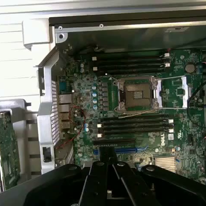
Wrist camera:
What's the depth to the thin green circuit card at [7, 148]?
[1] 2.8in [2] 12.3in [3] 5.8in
[2] 12.3in
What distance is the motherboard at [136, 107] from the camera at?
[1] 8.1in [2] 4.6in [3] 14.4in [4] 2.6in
[3] 14.4in
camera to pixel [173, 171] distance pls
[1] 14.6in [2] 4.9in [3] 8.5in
[1] 14.6in
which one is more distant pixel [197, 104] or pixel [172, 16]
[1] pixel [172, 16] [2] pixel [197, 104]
[2] pixel [197, 104]
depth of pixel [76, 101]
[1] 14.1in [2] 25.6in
[1] 14.1in
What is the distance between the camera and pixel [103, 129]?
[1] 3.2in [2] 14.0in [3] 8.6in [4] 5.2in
[2] 14.0in
